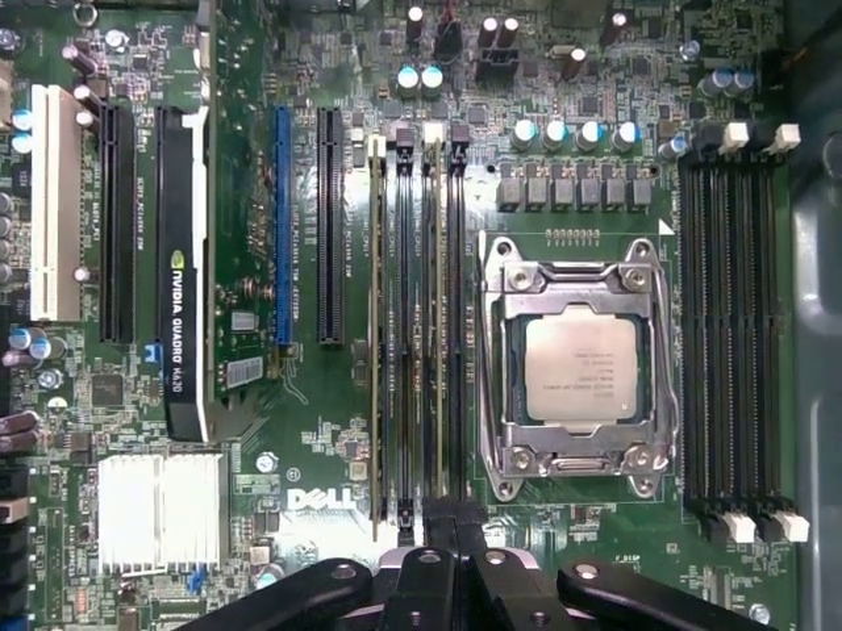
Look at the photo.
Sorting items by how far they are from the camera, closest first, does the long black card at <182, 263> come after the CPU?
=> No.
In pixel coordinates, is x of the CPU minus x of the finned silver heatsink positive or negative?
=> Positive.
If this photo were flipped top-to-bottom, on which side of centre would the long black card at <182, 263> be: left or right?
=> Left.
To stop the CPU from being pushed sideways into the long black card at <182, 263>, which side of the CPU should a stopper go on, right or left, as the camera sees it?
=> Left.
Which side of centre would the finned silver heatsink appear on in a copy of this photo wrongly mirrored left-to-right once, left or right?
=> Right.
Calling sorted(objects, key=lambda o: o.y) on pixel coordinates with y pointing down, which is last, the finned silver heatsink or the CPU?
=> The finned silver heatsink.
